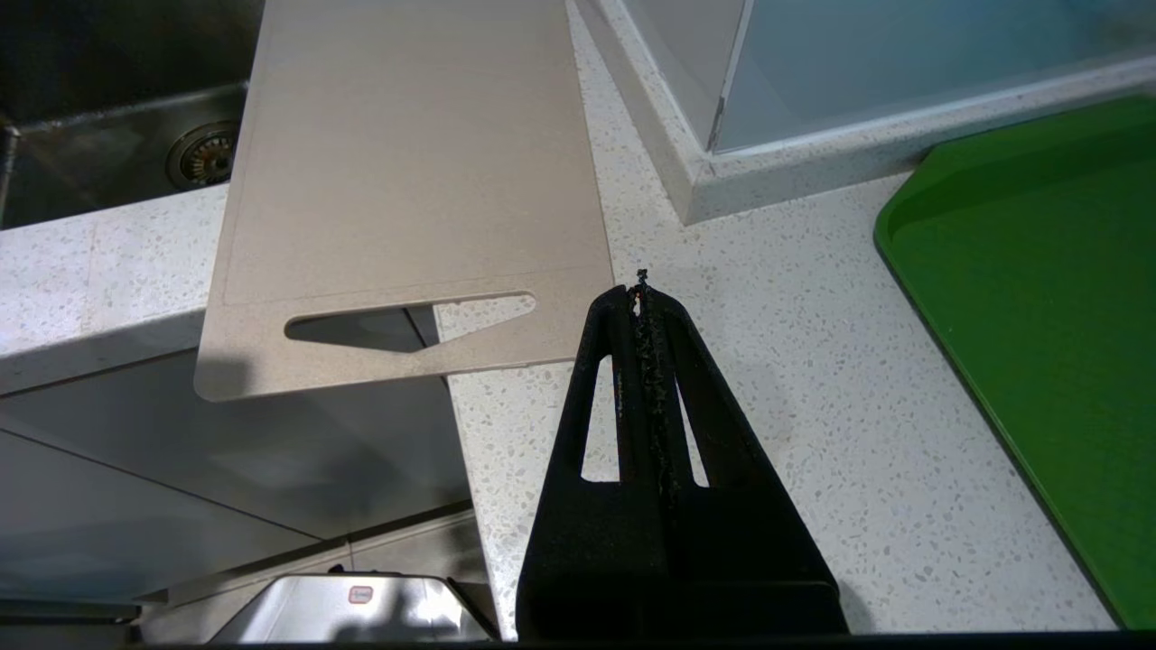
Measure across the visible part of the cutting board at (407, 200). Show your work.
Actual size ≈ 24.6 cm
Edge pixels: (228, 200), (600, 200)
Size in pixels = 600 - 228 = 372 px
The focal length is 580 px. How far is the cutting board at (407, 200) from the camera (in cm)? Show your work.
Distance = focal length × actual size / size in pixels = 580 × 24.6 / 372 = 38.4 cm
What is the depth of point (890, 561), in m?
0.285
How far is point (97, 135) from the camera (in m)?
0.716
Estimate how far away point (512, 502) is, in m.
0.298
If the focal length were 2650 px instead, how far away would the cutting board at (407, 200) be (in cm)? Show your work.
Distance = focal length × actual size / size in pixels = 2650 × 24.6 / 372 = 175.2 cm
